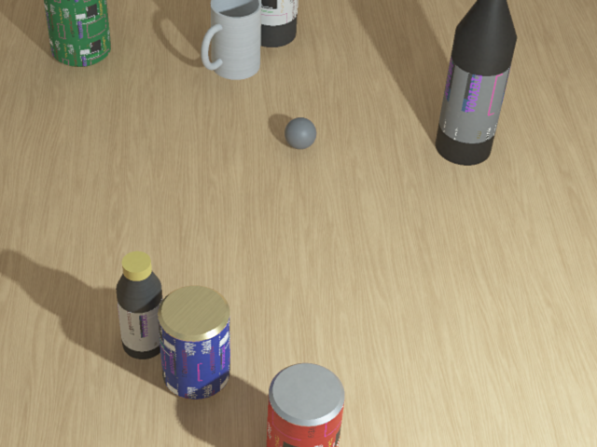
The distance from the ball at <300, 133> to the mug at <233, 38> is 18 cm.
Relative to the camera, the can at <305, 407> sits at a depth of 104 cm.
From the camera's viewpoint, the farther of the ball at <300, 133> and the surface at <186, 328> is the ball at <300, 133>.
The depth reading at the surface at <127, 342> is 119 cm.
